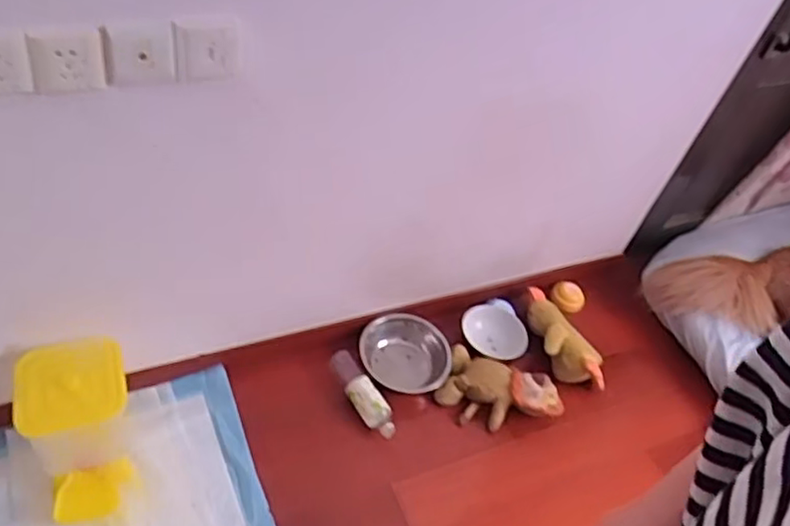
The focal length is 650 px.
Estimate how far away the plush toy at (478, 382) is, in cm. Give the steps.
Opposite edges: (436, 389), (504, 421)
Actual size ≈ 17.6 cm
Apparent size = √((504 - 436)² + (421 - 389)²) = 75 px
Depth = focal length · actual size / apparent size = 650 · 17.6 / 75 = 152.5 cm
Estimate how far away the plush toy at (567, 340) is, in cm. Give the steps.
Opposite edges: (526, 304), (604, 389)
Actual size ≈ 29.3 cm
Apparent size = √((604 - 526)² + (389 - 304)²) = 115 px
Depth = focal length · actual size / apparent size = 650 · 29.3 / 115 = 165.6 cm
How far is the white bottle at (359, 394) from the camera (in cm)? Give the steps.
Opposite edges: (333, 354), (392, 436)
Actual size ≈ 23.0 cm
Apparent size = √((392 - 333)² + (436 - 354)²) = 101 px
Depth = focal length · actual size / apparent size = 650 · 23.0 / 101 = 148.0 cm
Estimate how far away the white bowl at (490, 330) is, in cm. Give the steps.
Opposite edges: (461, 331), (527, 331)
Actual size ≈ 16.7 cm
Apparent size = 527 - 461 = 66 px
Depth = focal length · actual size / apparent size = 650 · 16.7 / 66 = 164.5 cm
